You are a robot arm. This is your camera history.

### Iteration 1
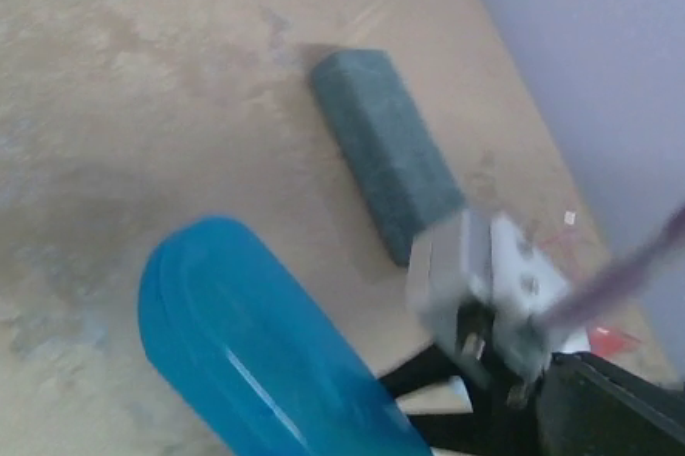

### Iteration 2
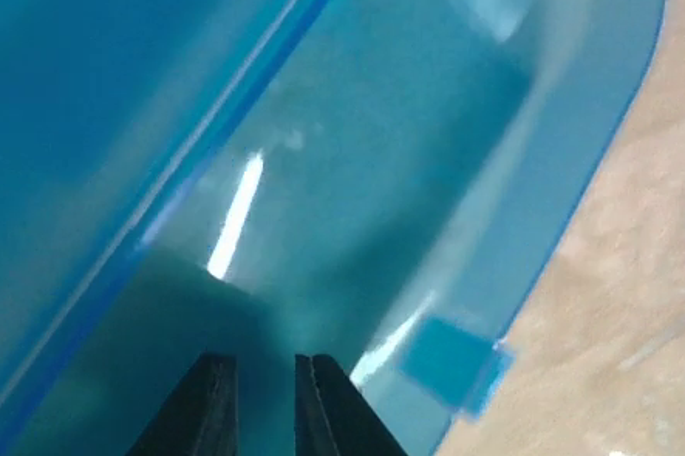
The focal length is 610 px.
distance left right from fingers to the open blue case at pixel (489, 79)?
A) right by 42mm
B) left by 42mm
A) right by 42mm
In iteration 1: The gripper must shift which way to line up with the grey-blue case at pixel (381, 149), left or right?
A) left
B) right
B) right
